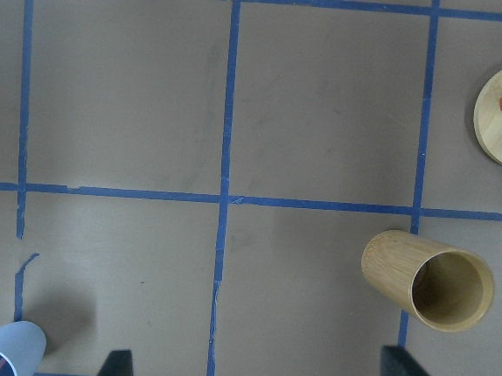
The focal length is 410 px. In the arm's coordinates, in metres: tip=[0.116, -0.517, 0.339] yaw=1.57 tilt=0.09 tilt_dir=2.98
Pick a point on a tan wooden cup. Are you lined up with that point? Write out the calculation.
Tan wooden cup: pixel (442, 283)
Spot straight below the gripper: (230, 251)
Error right in the picture: about 0.235 m
Error up in the picture: about -0.035 m
Picture right, in the arm's axes = (cos(yaw), sin(yaw)) = (cos(1.57), sin(1.57)) = (0.001, 1.000)
Picture up, in the arm's axes = (-sin(yaw), cos(yaw)) = (-1.000, 0.001)
Move = error right * picture right + error up * picture up = 0.235 * (0.001, 1.000) + (-0.035) * (-1.000, 0.001) = (0.035, 0.235) m
Target = tip + move = (0.116, -0.517) + (0.035, 0.235) = (0.151, -0.282) m
Length of the move = sqrt(0.035^2 + 0.235^2) = 0.238 m
Lined up (within 0.02 m)? 0.238 >= 0.02, so no
